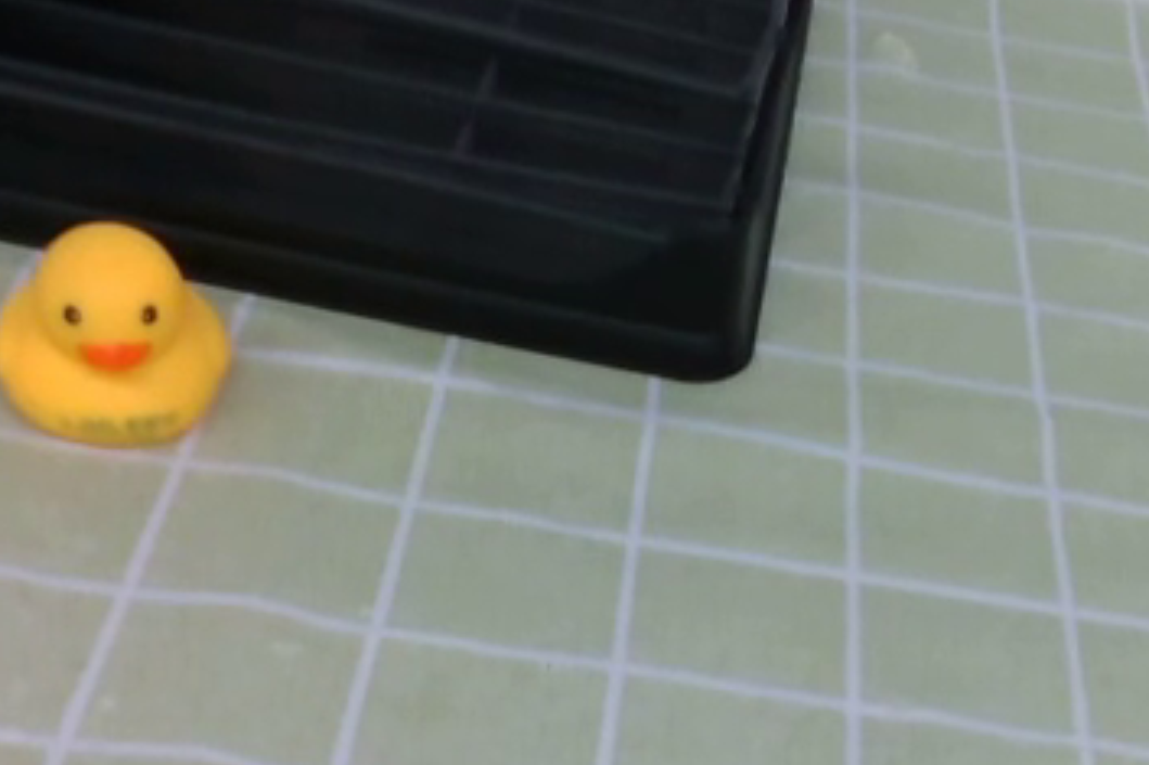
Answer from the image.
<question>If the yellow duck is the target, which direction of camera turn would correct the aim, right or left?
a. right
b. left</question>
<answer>b. left</answer>
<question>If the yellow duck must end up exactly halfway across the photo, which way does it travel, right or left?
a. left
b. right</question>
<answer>b. right</answer>
